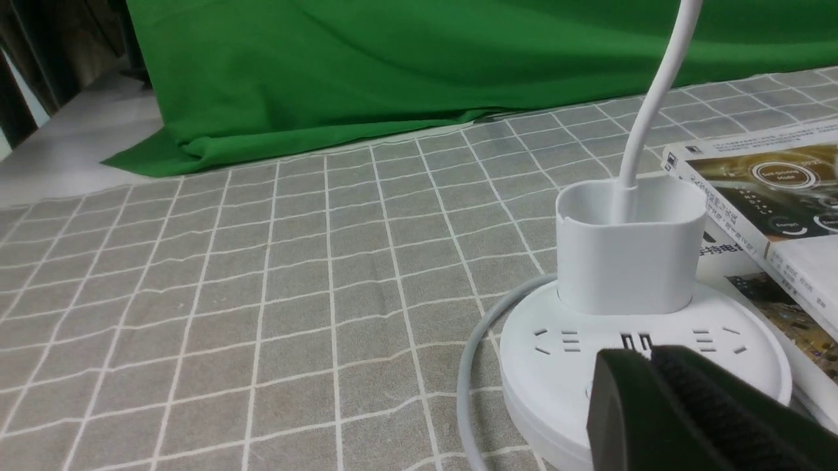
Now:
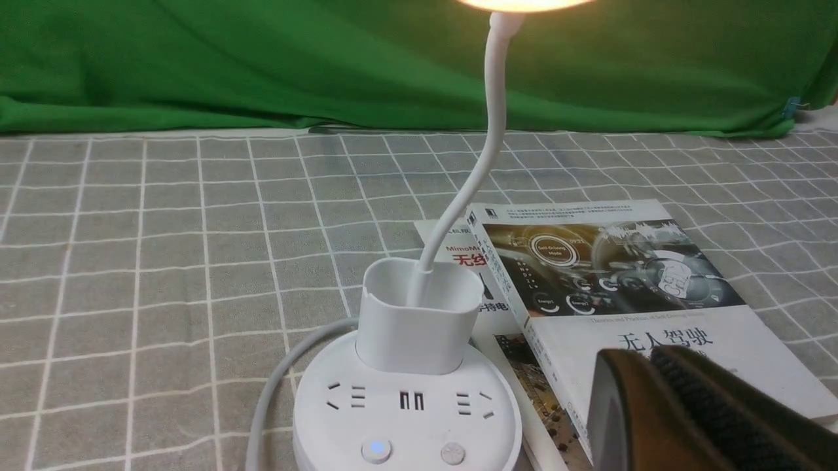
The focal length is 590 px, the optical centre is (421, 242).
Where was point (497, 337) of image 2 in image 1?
[731, 279]
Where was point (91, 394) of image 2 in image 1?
[298, 366]
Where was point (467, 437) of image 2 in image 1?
hidden
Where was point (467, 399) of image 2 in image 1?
[708, 335]
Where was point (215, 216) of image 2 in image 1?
[394, 205]
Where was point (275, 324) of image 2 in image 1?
[466, 291]
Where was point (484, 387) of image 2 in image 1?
[727, 322]
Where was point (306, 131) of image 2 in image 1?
[471, 123]
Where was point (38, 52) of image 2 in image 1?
[228, 92]
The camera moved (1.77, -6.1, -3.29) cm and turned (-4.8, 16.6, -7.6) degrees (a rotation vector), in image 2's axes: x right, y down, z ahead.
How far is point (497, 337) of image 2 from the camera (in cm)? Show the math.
Match in image 1: (731, 279)
Lens distortion: small
Without the rotation = (731, 279) rotated by (4.8, -16.6, 7.6) degrees = (533, 254)
Parallax in y = 254 - 337 = -83 px
Pixels from centre = 254 - 242 = 12 px
Depth = (focal length * move down - pixels from centre * move ahead) / parallax = (590 * (-6.1) - 12 * (-3.29)) / (-83) = (-3599 - (-39.48)) / (-83) = -3559.52 / (-83) = 42.9 cm
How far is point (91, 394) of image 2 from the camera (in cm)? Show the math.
Match in image 1: (298, 366)
Lens distortion: small
Without the rotation = (298, 366) rotated by (4.8, -16.6, 7.6) degrees = (92, 295)
Parallax in y = 295 - 394 = -99 px
Pixels from centre = 295 - 242 = 53 px
Depth = (focal length * move down - pixels from centre * move ahead) / parallax = (590 * (-6.1) - 53 * (-3.29)) / (-99) = (-3599 - (-174.37)) / (-99) = -3424.63 / (-99) = 34.6 cm
